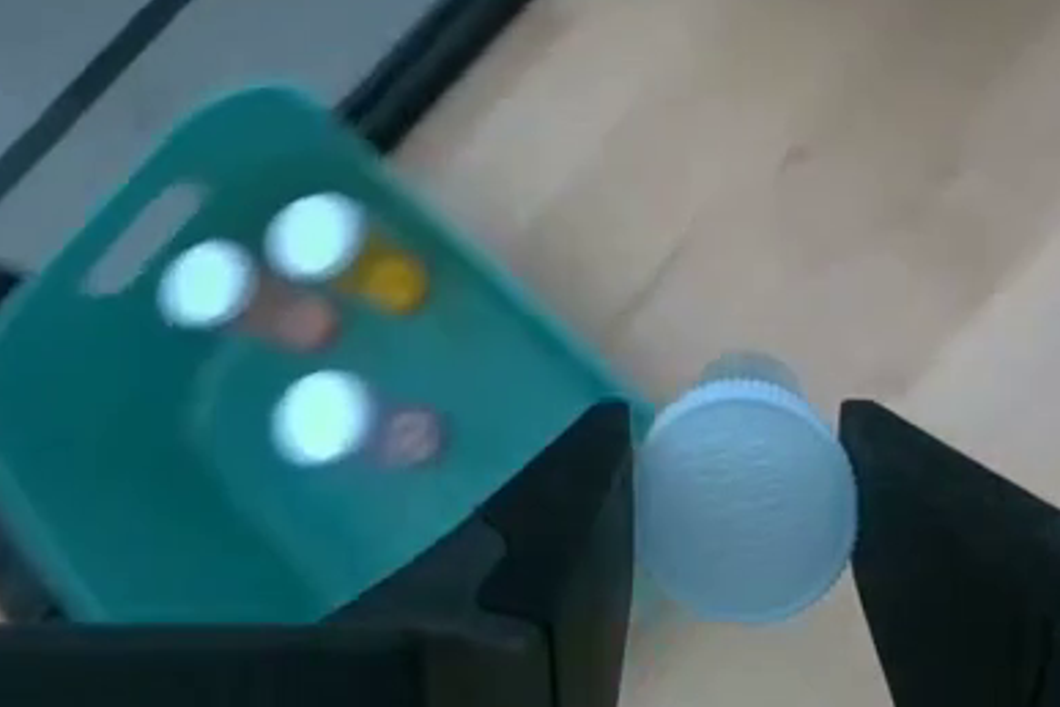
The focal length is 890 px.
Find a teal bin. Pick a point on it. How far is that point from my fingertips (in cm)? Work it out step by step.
Where the fingertips would meet: at (743, 445), depth ≈ 11.0 cm
Teal bin: at (105, 434), depth ≈ 29.1 cm
Ahead = object depth - fingertip depth = 29.1 - 11.0 = 18.1 cm
Right of the fingertips ≈ -19.4 cm
Down from the fingertips ≈ 2.9 cm
Straight-line distance = √(ahead² + right² + down²) = √(18.1² + (-19.4)² + 2.9²) = 26.7 cm
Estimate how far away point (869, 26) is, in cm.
32.1
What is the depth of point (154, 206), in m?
0.292
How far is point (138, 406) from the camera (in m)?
0.306
